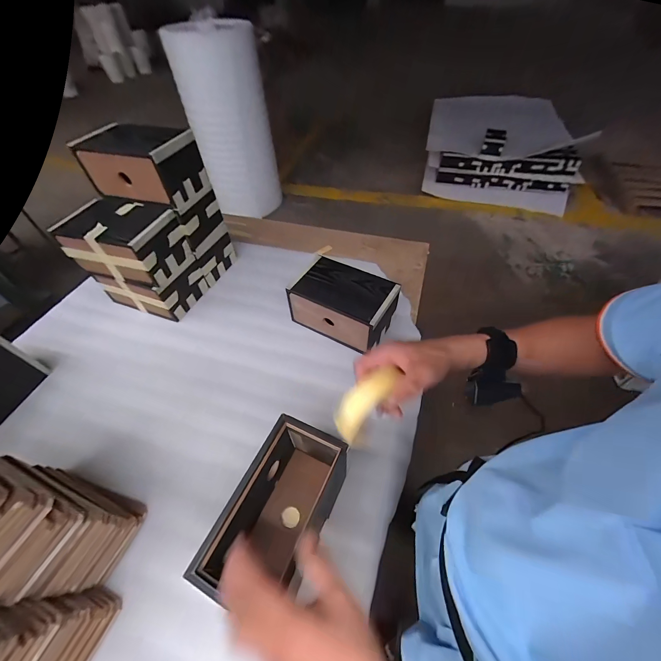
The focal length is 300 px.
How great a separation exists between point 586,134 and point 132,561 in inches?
97.08

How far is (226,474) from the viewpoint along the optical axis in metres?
0.519

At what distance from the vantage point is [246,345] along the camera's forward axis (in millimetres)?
682

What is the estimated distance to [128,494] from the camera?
1.648 ft

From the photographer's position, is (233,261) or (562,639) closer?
(562,639)

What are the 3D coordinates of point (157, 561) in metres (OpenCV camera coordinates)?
(-0.256, 0.342, 0.444)

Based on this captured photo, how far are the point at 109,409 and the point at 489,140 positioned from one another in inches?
90.48

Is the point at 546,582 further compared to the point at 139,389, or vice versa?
the point at 139,389

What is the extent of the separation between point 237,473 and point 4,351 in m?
0.511

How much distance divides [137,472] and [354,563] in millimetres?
391

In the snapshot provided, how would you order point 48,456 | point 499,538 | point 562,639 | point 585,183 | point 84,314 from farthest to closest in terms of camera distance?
point 585,183 > point 84,314 > point 48,456 > point 499,538 > point 562,639

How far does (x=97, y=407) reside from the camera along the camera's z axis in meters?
0.601

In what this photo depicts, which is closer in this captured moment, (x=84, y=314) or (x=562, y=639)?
(x=562, y=639)

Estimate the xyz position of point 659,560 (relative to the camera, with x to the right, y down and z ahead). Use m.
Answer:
(0.184, 0.128, 0.168)

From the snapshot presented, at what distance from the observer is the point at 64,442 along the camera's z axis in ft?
1.800

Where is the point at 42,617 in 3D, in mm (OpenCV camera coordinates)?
(-313, 312, 327)

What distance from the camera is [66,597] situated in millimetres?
376

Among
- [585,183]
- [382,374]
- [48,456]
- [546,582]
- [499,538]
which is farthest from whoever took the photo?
[585,183]

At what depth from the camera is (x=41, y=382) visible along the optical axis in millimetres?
634

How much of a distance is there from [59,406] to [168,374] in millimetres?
213

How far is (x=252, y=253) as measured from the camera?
2.938ft

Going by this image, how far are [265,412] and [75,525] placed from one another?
0.298m

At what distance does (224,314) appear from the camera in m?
0.745
